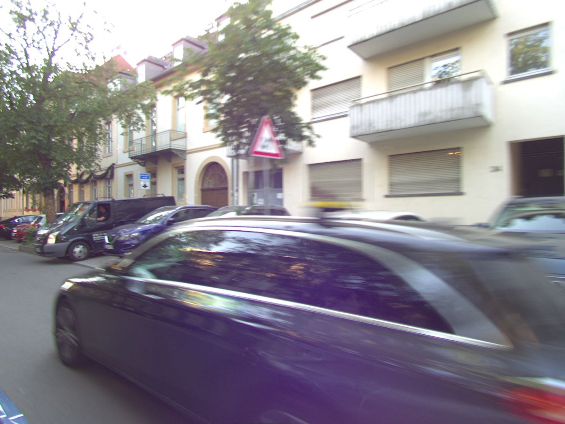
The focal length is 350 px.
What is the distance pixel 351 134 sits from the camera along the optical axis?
10863mm

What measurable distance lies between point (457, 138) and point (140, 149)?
15918 millimetres

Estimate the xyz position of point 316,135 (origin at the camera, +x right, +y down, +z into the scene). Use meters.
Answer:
(0.76, -1.70, 8.09)

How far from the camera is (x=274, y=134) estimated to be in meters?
6.47

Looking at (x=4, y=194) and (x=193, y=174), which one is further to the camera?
(x=4, y=194)

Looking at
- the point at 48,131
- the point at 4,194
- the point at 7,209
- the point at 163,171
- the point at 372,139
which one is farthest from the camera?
the point at 7,209

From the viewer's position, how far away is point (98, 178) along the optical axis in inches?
973

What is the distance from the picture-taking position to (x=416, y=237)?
1579 millimetres

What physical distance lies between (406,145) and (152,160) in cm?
1450

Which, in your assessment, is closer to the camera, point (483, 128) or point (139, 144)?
point (483, 128)

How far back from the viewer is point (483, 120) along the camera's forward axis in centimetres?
925

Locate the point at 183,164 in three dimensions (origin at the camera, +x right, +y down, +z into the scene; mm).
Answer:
(-5245, -2441, 18451)

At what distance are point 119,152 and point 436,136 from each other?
20.1m

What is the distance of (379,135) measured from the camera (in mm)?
10515

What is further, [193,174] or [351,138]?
[193,174]

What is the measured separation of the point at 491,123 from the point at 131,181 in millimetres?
19852

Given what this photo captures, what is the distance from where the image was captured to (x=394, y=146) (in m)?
11.2

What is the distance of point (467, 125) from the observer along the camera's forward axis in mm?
9571

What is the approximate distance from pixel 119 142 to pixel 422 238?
25.0 metres

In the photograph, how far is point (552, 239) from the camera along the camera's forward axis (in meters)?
1.48

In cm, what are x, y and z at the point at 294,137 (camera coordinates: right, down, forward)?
(28, -170, 834)

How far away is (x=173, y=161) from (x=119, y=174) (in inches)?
252

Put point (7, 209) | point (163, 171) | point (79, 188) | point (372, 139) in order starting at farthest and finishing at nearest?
point (7, 209) → point (79, 188) → point (163, 171) → point (372, 139)
